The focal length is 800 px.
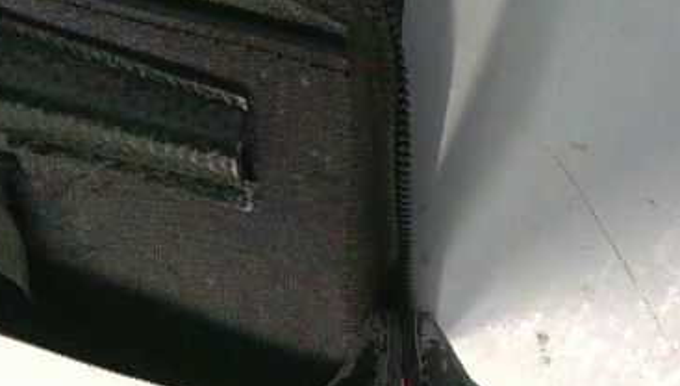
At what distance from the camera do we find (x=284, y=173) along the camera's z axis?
0.441ft

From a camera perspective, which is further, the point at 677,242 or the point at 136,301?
the point at 136,301

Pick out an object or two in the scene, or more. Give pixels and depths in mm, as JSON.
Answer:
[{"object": "slim black ribbed strip", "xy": [108, 101], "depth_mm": 139}]

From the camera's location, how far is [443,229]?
133 millimetres

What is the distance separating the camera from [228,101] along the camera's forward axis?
0.131 metres

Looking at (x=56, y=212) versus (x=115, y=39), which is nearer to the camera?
(x=115, y=39)

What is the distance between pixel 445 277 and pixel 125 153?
60 mm

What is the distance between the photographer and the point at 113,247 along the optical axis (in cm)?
16.4

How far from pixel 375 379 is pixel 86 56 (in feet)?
0.246

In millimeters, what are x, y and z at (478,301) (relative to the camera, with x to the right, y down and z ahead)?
(25, 19, 138)

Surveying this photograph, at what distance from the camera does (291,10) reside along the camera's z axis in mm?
118

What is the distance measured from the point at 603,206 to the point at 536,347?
34 millimetres

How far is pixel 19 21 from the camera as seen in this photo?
141 millimetres

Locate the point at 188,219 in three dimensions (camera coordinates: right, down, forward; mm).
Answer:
(-28, 5, 151)

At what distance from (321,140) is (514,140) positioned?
30mm

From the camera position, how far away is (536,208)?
122mm

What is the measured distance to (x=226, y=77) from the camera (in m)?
0.129

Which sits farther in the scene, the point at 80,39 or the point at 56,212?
the point at 56,212
